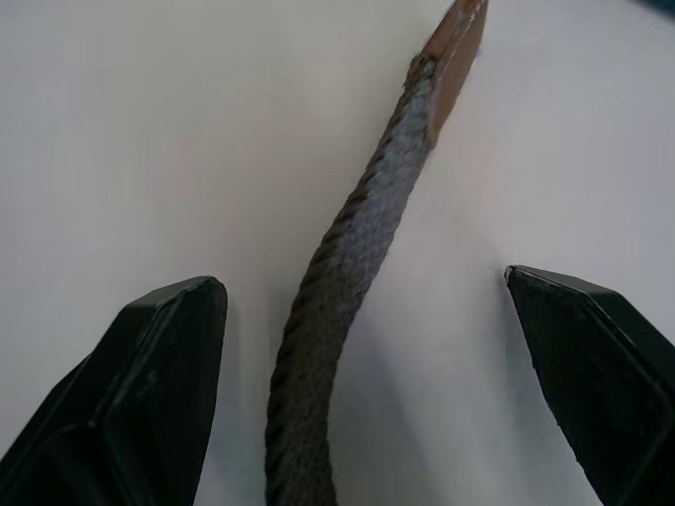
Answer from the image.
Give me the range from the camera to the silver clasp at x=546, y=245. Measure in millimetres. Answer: I can't tell, because I don't see any silver clasp.
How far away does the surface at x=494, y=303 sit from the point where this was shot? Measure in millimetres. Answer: About 102 millimetres.
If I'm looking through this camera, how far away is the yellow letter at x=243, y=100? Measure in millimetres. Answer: The camera can't see the yellow letter from here.
